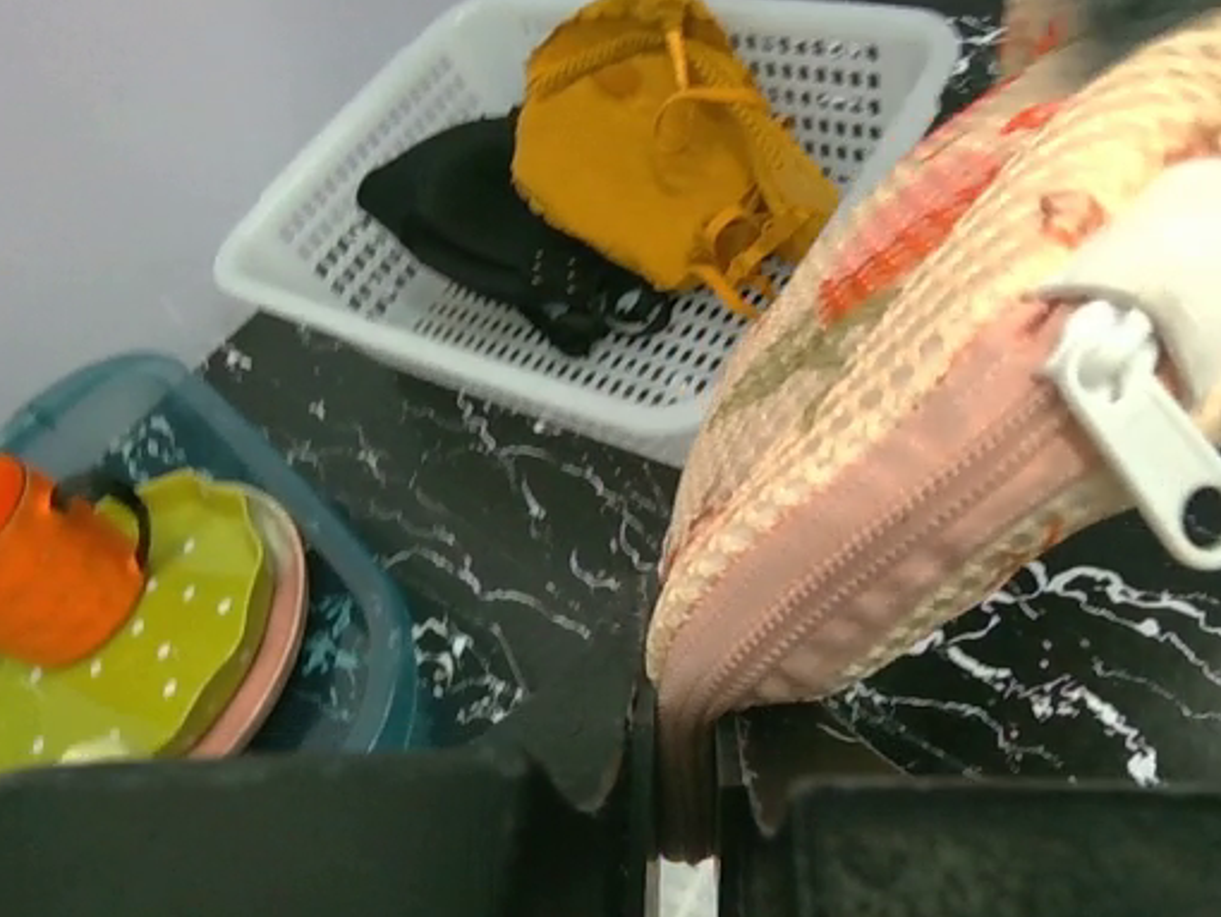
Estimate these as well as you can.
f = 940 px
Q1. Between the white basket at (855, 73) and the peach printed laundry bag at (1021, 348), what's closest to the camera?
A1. The nearer one is the peach printed laundry bag.

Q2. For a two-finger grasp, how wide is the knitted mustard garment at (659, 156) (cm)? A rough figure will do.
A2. The knitted mustard garment at (659, 156): about 17cm.

